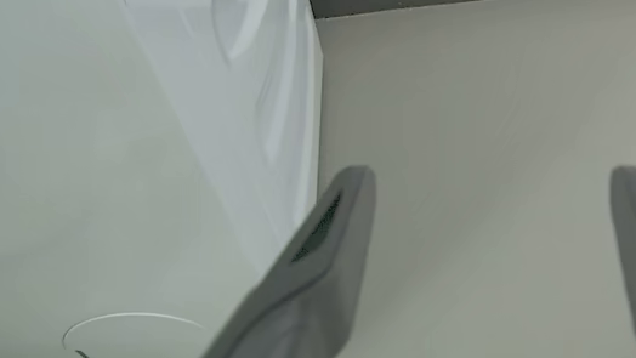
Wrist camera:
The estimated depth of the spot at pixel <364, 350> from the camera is 0.59 metres.
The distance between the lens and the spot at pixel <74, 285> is 0.47 metres.
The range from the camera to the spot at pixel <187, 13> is 0.38 metres.
